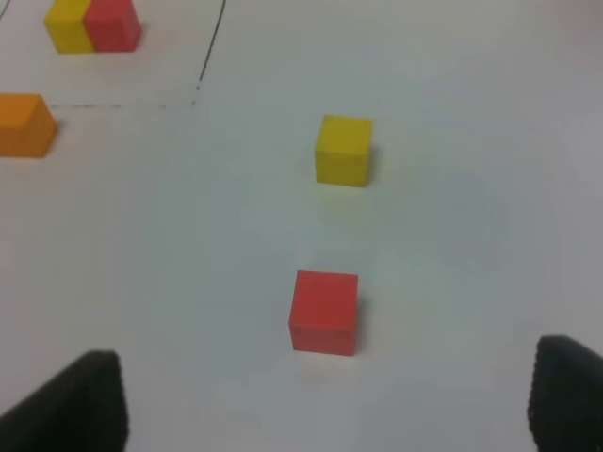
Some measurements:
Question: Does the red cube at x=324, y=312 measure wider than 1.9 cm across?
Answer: Yes.

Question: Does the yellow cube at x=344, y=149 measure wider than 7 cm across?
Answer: No.

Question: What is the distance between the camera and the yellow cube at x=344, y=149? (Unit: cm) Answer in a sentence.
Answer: The camera sees the yellow cube at x=344, y=149 at a depth of 44.0 cm.

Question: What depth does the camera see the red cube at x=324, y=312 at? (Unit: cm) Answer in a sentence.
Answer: The camera is separated from the red cube at x=324, y=312 by 35.6 cm.

